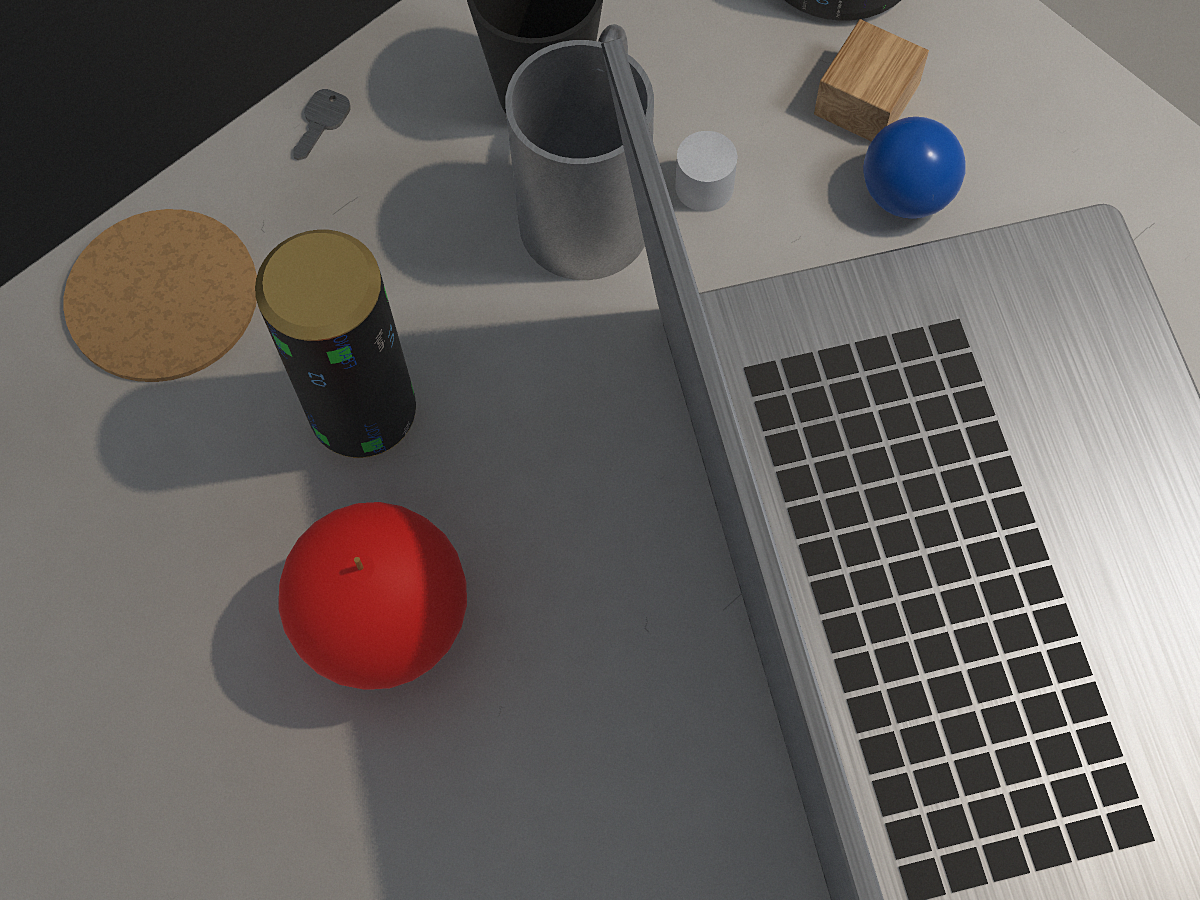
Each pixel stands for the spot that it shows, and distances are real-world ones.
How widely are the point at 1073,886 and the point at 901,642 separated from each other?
0.127 m

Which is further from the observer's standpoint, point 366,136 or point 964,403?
point 366,136

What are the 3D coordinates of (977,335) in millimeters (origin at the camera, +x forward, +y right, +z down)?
(798, 187, -57)

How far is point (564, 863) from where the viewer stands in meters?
0.712

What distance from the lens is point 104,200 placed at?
134.4 cm

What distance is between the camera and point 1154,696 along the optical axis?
726mm

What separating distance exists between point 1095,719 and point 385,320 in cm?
36.1

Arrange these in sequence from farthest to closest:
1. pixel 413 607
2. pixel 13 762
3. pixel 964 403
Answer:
pixel 964 403 > pixel 13 762 > pixel 413 607

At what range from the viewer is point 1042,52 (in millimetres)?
879

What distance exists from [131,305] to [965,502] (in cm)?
42.6

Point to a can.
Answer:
(337, 341)

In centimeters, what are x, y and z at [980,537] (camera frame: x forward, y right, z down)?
(75.7, 17.8, 4.1)

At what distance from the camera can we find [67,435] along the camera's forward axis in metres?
0.797

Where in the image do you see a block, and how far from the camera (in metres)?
[870,80], 0.836 metres

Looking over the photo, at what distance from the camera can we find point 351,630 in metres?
0.683

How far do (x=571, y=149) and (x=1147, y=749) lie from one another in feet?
1.324

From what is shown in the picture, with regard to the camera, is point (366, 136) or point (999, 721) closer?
point (999, 721)

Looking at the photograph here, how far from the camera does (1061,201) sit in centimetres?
84.2

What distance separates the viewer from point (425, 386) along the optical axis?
2.640 ft
